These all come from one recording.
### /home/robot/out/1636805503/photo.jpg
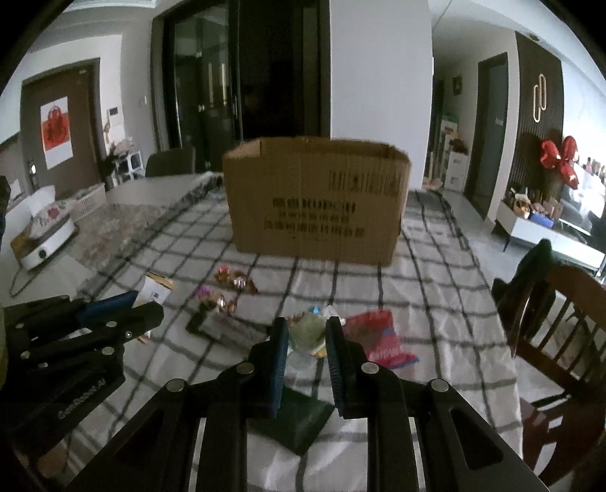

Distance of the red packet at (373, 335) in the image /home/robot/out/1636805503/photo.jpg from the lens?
I'd estimate 20.8 centimeters.
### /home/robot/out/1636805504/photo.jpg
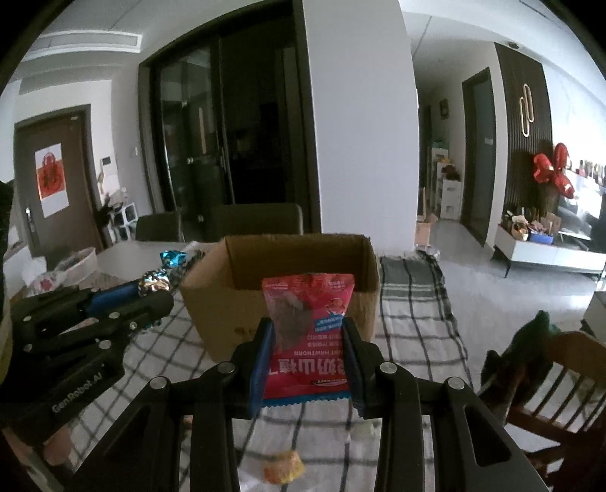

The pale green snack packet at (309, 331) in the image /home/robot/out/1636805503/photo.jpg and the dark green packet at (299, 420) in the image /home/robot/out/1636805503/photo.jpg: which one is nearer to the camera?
The pale green snack packet is closer.
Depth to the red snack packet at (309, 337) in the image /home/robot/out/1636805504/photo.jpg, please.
It's roughly 11.0 centimeters from the lens.
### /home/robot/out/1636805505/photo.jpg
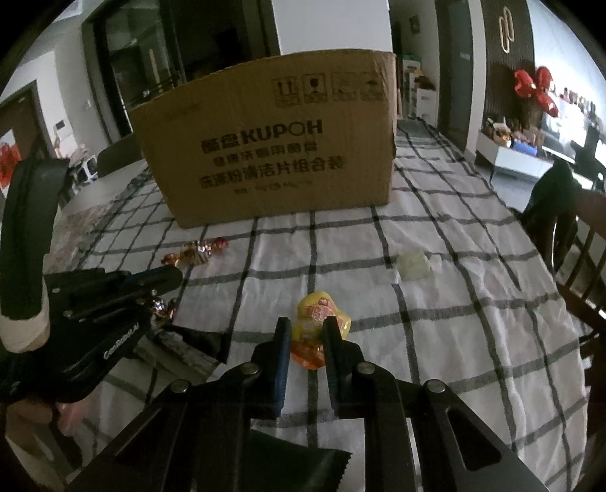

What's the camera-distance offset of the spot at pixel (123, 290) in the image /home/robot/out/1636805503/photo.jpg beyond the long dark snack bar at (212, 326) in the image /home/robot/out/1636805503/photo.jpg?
Approximately 6.3 centimeters.
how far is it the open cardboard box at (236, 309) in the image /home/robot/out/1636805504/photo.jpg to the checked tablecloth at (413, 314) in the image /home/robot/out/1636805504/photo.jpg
Around 31.0 centimeters.
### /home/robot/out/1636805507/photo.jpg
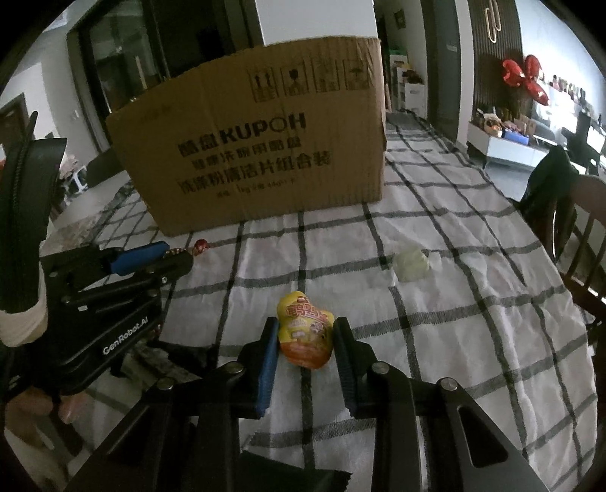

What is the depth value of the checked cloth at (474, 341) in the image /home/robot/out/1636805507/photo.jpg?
Roughly 10.8 centimeters from the viewpoint.
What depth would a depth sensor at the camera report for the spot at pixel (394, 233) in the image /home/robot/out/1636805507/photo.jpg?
Estimated at 18.1 centimeters.
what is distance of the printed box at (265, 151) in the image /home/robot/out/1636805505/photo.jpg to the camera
Depth: 17.8 centimeters.
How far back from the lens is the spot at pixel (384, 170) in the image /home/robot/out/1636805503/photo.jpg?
23.6 centimeters or so.
